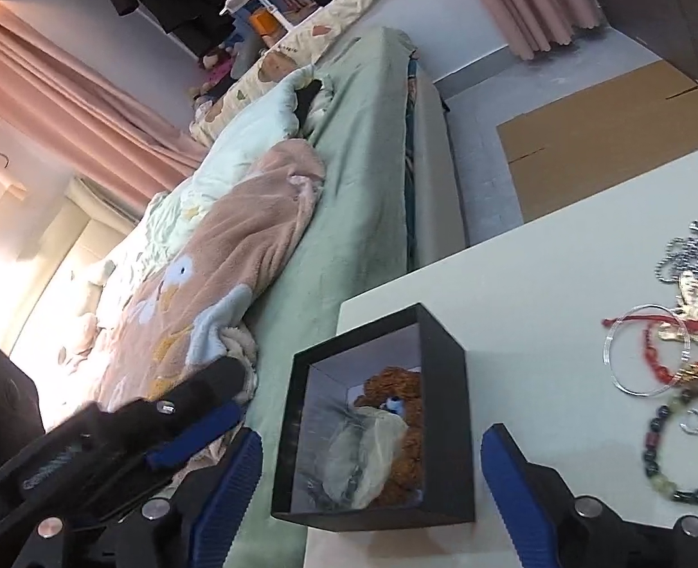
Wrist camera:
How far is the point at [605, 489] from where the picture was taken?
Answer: approximately 5.7 in
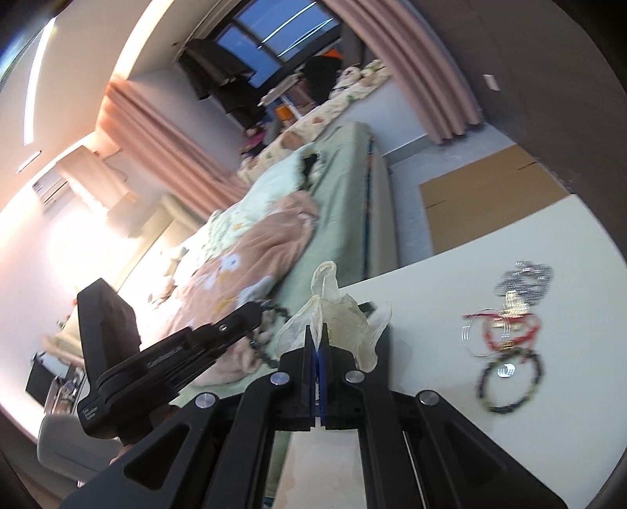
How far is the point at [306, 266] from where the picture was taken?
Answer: approximately 21.5 in
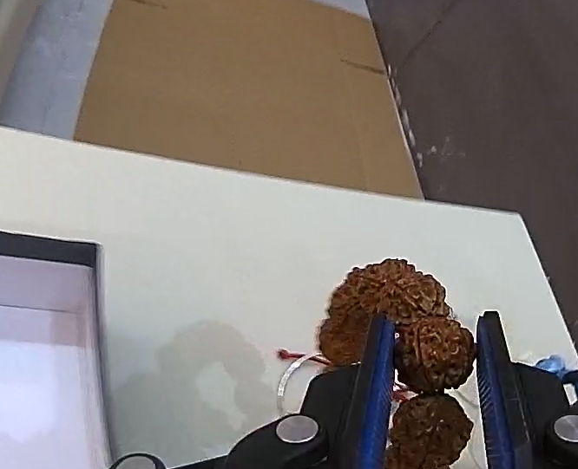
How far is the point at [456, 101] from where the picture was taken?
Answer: approximately 40.7 in
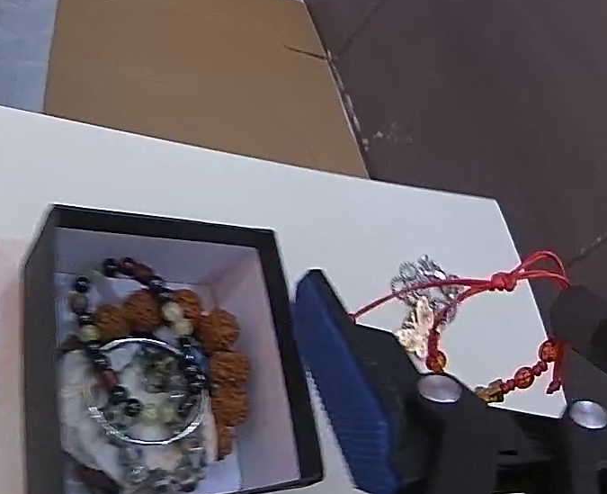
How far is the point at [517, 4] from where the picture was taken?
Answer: approximately 35.5 in
